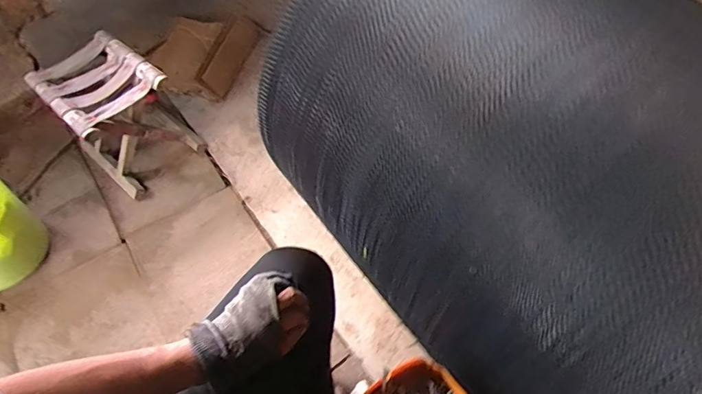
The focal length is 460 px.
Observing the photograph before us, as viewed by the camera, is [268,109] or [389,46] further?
[268,109]

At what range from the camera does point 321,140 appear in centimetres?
64.8

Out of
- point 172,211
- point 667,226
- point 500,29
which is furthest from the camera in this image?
point 172,211

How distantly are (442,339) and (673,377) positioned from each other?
23.5 cm

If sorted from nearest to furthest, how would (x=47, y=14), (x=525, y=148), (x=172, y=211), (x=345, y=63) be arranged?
(x=525, y=148) < (x=345, y=63) < (x=172, y=211) < (x=47, y=14)

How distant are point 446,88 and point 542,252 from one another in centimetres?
20.4

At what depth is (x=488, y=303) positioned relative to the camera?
19.14 inches

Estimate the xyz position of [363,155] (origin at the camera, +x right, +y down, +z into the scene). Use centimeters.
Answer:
(1.5, -5.4, 59.0)

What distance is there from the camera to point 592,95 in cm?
44.3

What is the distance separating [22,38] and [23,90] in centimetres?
19.3

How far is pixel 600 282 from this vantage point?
0.411 meters

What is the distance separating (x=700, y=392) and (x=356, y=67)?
47.5 cm

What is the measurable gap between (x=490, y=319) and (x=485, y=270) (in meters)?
0.054

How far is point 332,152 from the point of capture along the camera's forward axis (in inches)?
24.70

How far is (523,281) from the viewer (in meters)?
0.454

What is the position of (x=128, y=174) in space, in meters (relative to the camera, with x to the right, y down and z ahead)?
(-0.612, -0.061, 1.258)

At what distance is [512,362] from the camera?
47.9cm

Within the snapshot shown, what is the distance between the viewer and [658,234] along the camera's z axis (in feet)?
1.277

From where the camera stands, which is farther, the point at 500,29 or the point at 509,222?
the point at 500,29

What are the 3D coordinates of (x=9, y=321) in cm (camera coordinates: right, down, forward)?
(-79.0, 28.9, 106.1)

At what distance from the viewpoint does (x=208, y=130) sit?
133.6cm

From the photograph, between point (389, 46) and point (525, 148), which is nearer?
point (525, 148)

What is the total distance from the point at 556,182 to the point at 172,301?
0.927 m
